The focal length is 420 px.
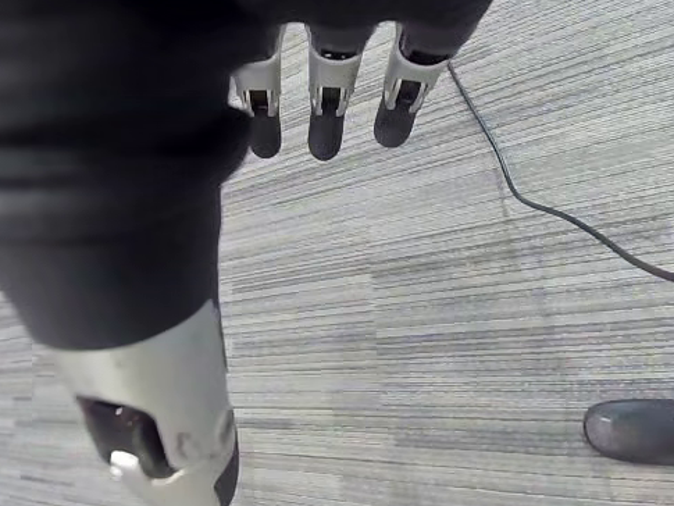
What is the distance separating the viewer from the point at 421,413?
0.600 metres

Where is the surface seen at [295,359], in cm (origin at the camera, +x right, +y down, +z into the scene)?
(-7.2, 17.8, 70.4)

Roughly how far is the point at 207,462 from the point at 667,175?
63.0 cm

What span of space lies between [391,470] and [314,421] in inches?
5.23

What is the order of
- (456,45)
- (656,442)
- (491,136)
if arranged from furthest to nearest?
(491,136) → (656,442) → (456,45)

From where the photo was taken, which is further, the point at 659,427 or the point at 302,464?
the point at 302,464

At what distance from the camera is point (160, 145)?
4.4 cm

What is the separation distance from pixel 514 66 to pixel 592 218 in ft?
0.791

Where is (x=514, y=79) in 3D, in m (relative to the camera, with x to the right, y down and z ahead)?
(0.246, -0.244, 0.621)

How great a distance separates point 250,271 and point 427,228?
33.5 cm

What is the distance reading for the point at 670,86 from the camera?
547 millimetres

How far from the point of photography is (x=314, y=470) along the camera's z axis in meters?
0.653

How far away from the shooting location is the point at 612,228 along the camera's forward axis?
54.6 cm

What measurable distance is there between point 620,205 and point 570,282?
0.357 feet

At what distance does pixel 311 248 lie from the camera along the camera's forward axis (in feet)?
2.379

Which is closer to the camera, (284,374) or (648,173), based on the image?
(648,173)

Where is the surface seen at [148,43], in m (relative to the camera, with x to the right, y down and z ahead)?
(-0.019, -0.021, 0.039)

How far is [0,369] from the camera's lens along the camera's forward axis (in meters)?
1.173

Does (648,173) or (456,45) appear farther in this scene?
(648,173)

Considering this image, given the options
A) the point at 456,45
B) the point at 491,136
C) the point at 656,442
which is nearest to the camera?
the point at 456,45

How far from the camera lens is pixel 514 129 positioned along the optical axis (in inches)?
24.03

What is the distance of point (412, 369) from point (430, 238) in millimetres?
190

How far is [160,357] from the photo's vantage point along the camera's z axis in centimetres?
5.4
